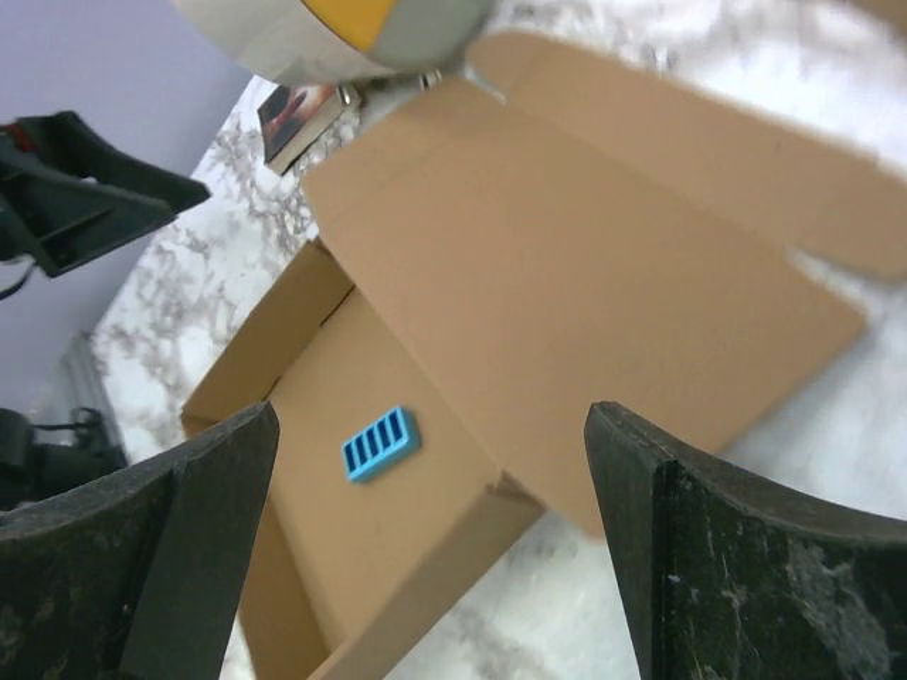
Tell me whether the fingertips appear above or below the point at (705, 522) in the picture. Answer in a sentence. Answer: The fingertips appear above the point at (705, 522) in the picture.
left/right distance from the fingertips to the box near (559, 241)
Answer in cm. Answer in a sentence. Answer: The off-center distance of the box near (559, 241) from the gripper centerline is 7.1 centimetres to the right.
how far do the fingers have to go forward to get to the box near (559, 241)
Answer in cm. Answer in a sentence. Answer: Counting only the direction the gripper points, the box near (559, 241) is ahead of the jaw tips by 17.7 centimetres.
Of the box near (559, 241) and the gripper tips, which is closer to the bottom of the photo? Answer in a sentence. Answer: The gripper tips are closer to the bottom edge than the box near (559, 241).
